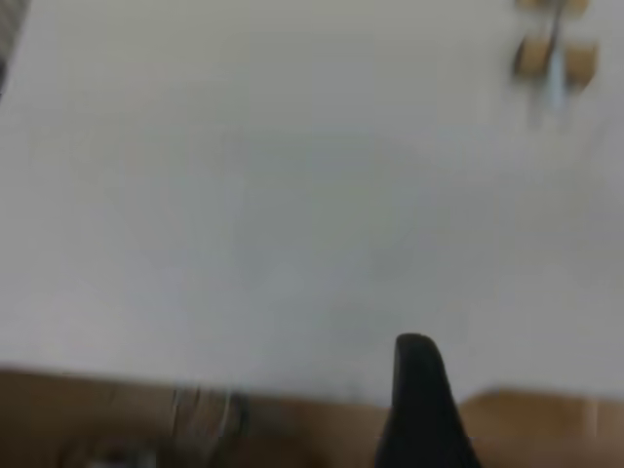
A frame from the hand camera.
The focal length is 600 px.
Measure how far pixel (22, 21) and pixel (326, 253) are from each other. Use a full sentence. Answer: A string stretched from pixel (22, 21) to pixel (326, 253) would measure 36.6 cm.
At what distance from the camera does pixel (416, 104) appear? Use a full sentence. Answer: Pixel (416, 104) has a depth from the camera of 52.9 cm.
Checking: how far is the spoon @ (554, 74) from my camera right now? Use a full sentence. Answer: From the lens, the spoon @ (554, 74) is about 48.6 cm away.
Camera distance of pixel (22, 21)? Use a full sentence. Answer: The picture puts pixel (22, 21) at a depth of 56.9 cm.
How far is the spoon @ (554, 74) away from pixel (50, 269)? Use a full sentence. Answer: In the real scene, the spoon @ (554, 74) and pixel (50, 269) are separated by 44.2 cm, point to point.
Could you tell me how far apart pixel (51, 314) and pixel (256, 207) really are? Use a full sentence. Answer: The vector from pixel (51, 314) to pixel (256, 207) has a length of 18.8 cm.
Estimate how far from the lens pixel (50, 269) is. Use a full sentence. Answer: In this image, the depth of pixel (50, 269) is roughly 50.1 cm.
So how far away from us is pixel (326, 253) in this picture? Use a full sentence. Answer: From the viewpoint of this photo, pixel (326, 253) is 49.5 cm away.
